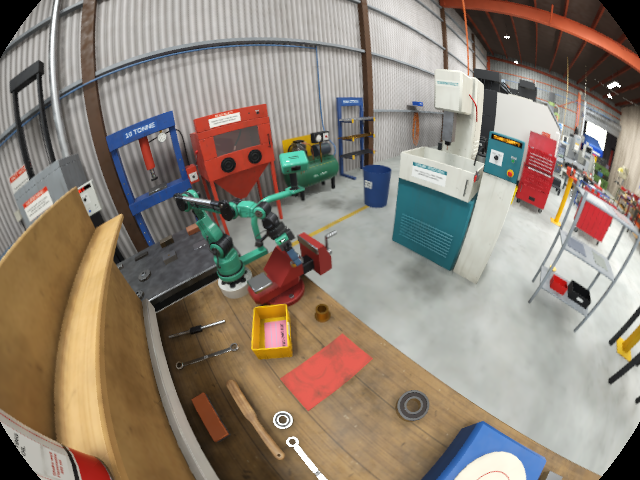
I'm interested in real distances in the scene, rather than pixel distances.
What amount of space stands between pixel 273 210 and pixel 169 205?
1585mm

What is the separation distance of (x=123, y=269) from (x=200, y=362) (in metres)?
0.927

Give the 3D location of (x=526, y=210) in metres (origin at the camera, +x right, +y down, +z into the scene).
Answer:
(4.010, -0.573, 2.957)

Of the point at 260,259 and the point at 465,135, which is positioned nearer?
the point at 260,259

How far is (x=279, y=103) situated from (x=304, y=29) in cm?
149.8

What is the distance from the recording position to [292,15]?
2.254 m

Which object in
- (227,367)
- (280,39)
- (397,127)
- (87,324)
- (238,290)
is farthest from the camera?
(397,127)

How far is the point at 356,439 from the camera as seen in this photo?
1.263ft

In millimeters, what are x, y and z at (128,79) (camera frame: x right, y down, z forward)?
(-2325, -1948, 1445)

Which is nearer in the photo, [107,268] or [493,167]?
[107,268]

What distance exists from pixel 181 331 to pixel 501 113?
582.1cm

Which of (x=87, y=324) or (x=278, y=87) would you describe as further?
(x=278, y=87)

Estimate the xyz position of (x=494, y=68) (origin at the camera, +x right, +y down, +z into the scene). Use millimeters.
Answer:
(11944, -11738, 8467)

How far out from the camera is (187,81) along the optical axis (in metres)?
1.995

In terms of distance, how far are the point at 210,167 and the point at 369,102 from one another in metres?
3.565

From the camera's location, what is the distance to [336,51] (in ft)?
10.101

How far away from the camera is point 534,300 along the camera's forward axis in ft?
4.865

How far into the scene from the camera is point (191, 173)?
2196mm

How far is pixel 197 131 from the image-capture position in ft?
6.099

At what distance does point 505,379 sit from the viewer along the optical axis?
1007mm

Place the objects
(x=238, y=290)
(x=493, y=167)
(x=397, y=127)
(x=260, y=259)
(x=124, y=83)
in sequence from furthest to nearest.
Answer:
(x=397, y=127)
(x=124, y=83)
(x=493, y=167)
(x=260, y=259)
(x=238, y=290)

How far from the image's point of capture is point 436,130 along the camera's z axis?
21.885 ft

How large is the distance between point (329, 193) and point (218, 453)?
3.651 meters
